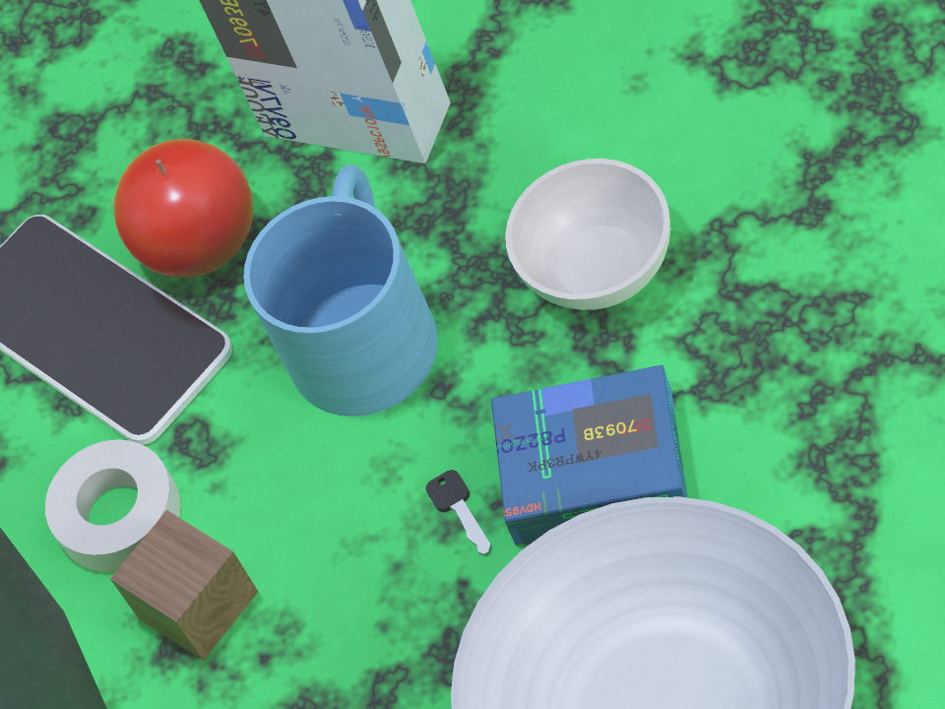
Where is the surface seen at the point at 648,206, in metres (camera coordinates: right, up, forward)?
(0.088, 0.074, 1.522)

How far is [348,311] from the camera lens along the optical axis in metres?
1.55

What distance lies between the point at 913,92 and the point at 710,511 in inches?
10.83

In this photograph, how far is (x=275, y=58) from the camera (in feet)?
5.08

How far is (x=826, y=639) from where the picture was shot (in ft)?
4.49

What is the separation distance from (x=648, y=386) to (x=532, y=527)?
0.290 feet

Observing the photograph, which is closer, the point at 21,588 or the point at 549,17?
the point at 21,588

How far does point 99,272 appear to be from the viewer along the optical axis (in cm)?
159.0

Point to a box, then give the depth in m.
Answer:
[586,448], 1.451 m

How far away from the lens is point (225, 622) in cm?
146.8

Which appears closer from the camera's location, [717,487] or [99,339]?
[717,487]

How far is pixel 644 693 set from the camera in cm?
140.3

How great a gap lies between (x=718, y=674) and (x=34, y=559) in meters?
0.35

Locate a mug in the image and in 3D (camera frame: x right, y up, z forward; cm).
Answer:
(332, 284), at (-7.1, 3.6, 154.9)

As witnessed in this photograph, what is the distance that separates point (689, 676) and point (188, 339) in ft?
1.08

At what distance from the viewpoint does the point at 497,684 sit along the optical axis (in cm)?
140.1

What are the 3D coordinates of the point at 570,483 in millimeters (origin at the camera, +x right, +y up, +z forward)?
(46, -61, 1443)

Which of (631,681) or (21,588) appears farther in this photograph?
(631,681)

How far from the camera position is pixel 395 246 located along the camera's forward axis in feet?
4.81
